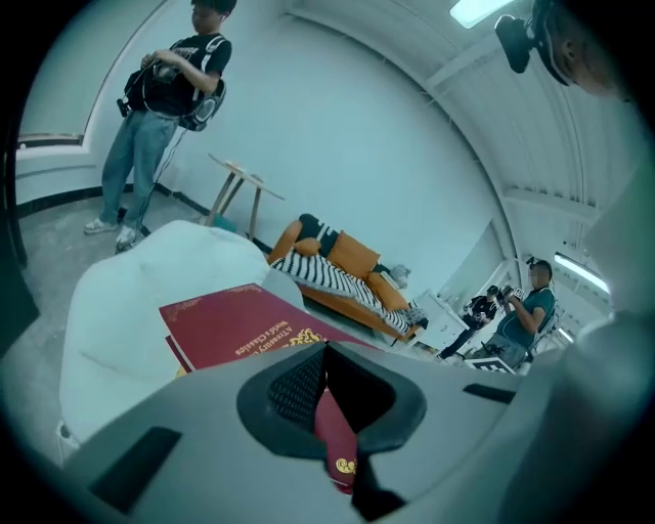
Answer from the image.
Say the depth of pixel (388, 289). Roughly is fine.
1.5 meters

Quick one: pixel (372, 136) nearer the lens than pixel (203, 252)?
no

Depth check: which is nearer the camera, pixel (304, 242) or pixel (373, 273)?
pixel (304, 242)

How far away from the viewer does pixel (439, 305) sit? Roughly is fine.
1.8 meters

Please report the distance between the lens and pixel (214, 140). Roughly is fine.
1.2 meters

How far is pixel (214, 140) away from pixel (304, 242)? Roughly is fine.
1.5 meters

